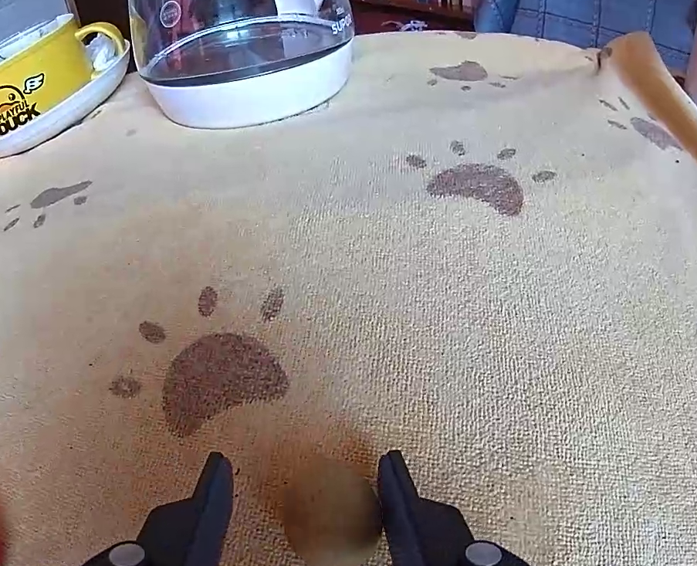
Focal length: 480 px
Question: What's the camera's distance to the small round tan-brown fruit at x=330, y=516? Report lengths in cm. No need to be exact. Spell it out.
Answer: Eleven centimetres

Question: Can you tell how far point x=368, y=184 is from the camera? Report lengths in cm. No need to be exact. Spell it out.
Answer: Twenty-two centimetres

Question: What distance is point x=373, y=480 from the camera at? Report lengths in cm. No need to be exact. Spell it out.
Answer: Thirteen centimetres

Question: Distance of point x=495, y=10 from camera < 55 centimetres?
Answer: No

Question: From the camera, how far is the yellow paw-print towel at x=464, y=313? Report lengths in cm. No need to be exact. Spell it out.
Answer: Seventeen centimetres

